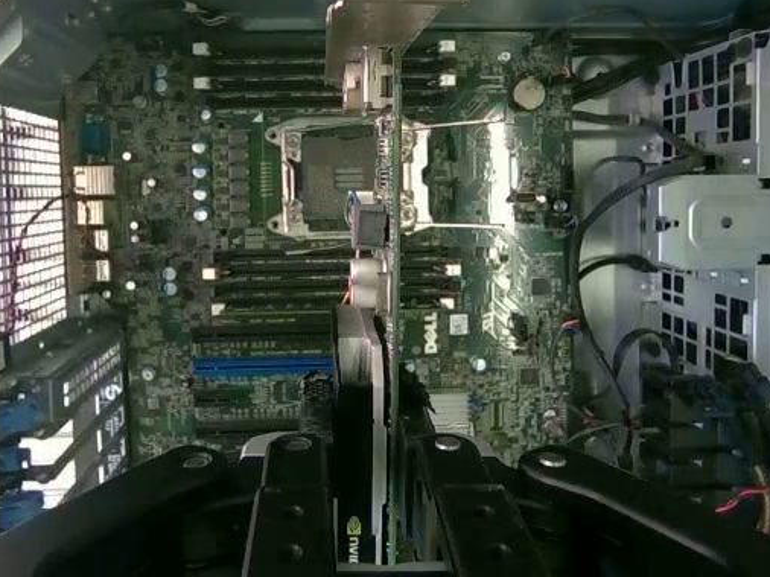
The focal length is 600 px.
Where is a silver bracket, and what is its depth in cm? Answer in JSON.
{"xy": [719, 223], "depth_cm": 30.3}
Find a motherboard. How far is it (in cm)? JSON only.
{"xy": [218, 154], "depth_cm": 37.2}
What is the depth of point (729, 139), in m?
0.33
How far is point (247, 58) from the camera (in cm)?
36.9
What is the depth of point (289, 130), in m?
0.37
